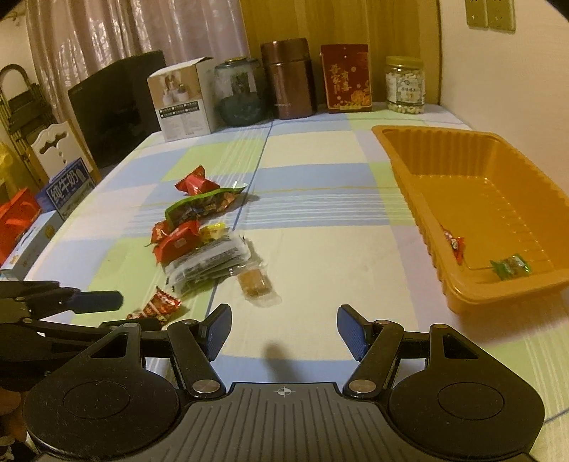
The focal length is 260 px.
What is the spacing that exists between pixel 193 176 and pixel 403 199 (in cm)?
28.5

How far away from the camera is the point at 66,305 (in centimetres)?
16.1

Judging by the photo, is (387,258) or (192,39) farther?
(192,39)

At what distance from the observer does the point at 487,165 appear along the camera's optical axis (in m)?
0.29

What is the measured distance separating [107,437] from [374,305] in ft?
0.65

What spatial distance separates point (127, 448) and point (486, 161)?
0.45 meters

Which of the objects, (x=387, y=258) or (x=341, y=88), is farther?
(x=341, y=88)

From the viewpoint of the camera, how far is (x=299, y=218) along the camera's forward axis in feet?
0.97

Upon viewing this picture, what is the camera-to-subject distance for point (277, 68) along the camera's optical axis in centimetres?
49.2

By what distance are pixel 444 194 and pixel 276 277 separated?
236 millimetres

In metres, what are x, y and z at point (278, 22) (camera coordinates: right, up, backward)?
(-0.011, 0.545, -0.478)

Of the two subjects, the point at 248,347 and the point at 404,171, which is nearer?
the point at 248,347

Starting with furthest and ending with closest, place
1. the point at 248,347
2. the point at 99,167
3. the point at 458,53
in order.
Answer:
the point at 99,167 → the point at 458,53 → the point at 248,347

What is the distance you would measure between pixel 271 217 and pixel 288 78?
39.2cm

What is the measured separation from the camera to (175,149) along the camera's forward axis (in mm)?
545

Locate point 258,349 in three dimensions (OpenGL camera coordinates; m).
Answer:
(-0.019, -0.078, -0.190)

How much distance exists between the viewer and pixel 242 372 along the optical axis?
0.581ft

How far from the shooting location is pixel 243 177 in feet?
1.29

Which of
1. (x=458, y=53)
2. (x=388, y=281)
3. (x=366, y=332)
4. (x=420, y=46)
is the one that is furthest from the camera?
(x=420, y=46)

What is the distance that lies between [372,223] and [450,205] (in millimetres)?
109

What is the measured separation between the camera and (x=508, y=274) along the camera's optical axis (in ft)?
0.58

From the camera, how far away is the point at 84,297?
0.17 metres

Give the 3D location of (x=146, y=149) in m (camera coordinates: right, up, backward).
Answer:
(-0.351, 0.248, -0.589)
